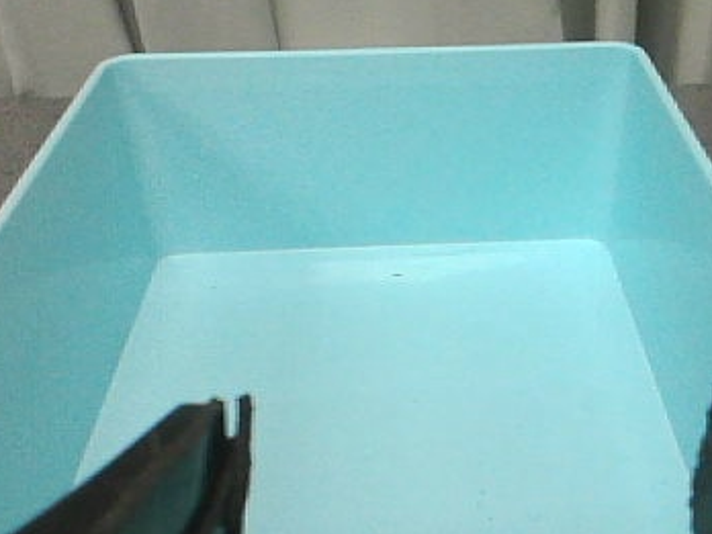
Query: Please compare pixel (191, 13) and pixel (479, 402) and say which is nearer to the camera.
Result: pixel (479, 402)
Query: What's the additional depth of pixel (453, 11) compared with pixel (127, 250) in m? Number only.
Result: 0.18
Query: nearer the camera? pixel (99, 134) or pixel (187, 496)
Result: pixel (187, 496)
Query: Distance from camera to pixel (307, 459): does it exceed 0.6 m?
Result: No.
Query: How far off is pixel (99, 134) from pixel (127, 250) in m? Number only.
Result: 0.05
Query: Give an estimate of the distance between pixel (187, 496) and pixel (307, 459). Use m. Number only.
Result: 0.28
